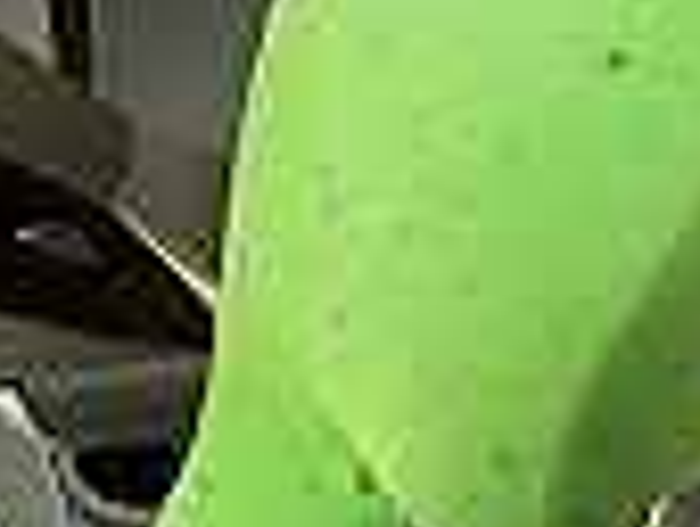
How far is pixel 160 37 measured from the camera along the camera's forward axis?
452 millimetres

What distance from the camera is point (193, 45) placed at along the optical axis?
443 millimetres

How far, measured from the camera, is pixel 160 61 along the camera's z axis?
45.1 centimetres

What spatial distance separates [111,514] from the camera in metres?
0.415

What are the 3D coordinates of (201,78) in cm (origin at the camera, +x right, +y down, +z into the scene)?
(-9.1, -11.5, 44.0)

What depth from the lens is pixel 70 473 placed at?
1.394 feet

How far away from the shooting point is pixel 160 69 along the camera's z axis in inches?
17.75

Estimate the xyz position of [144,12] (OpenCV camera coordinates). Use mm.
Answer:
(-133, -162, 458)

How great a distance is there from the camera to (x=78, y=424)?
357 millimetres

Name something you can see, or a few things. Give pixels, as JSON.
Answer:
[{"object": "bright green sponge", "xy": [597, 226]}]

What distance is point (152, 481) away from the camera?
43.4 cm
